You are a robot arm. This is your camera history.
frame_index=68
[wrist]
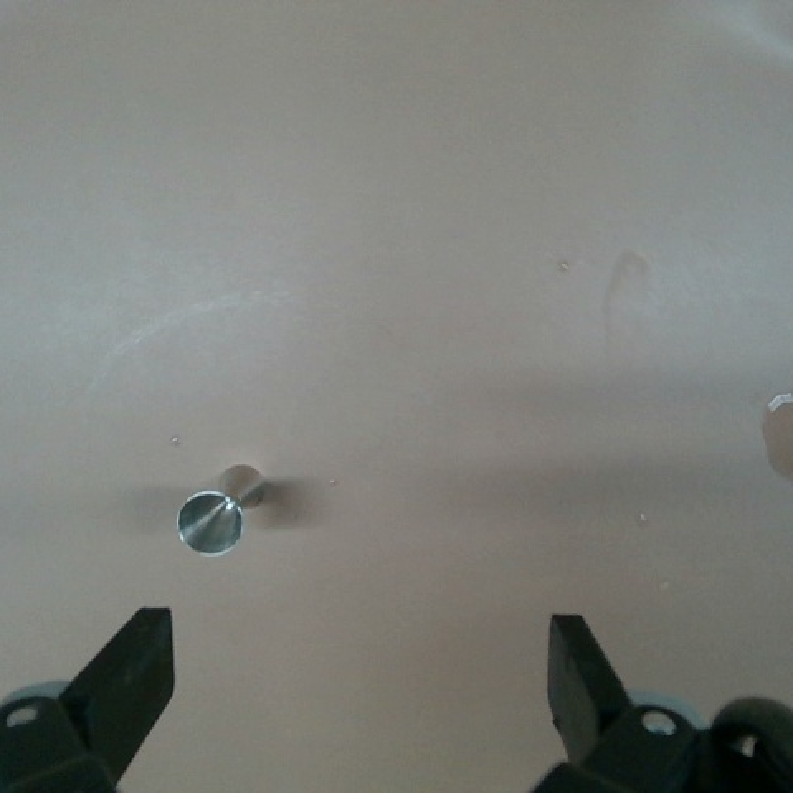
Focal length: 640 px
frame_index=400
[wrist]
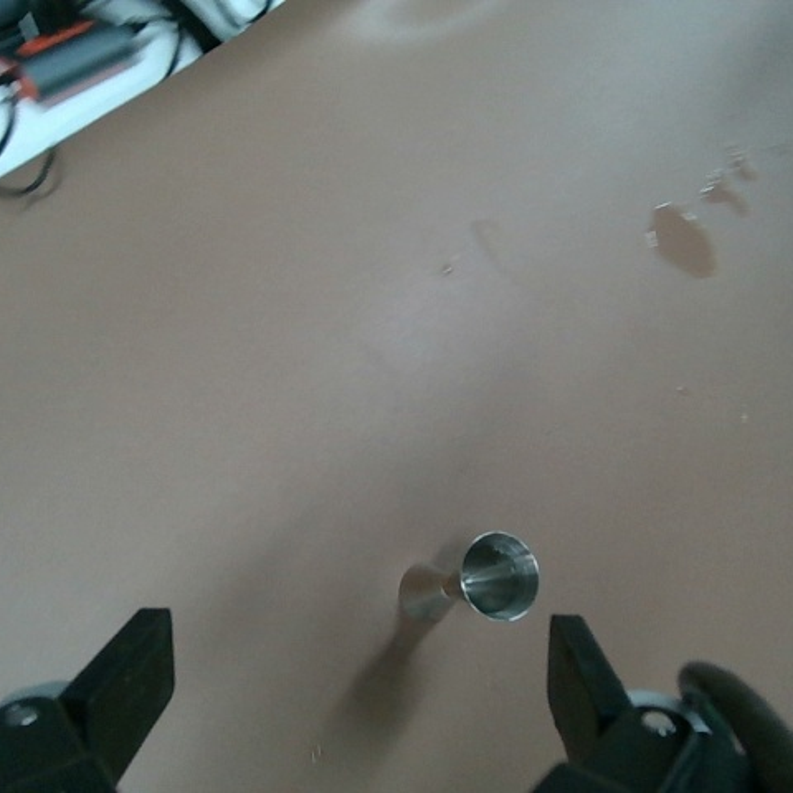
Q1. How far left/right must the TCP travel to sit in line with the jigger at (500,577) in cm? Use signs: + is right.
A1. 6.7

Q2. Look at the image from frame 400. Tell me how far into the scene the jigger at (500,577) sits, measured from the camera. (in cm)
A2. 36.9

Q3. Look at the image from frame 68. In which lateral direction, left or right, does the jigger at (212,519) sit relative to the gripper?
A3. left

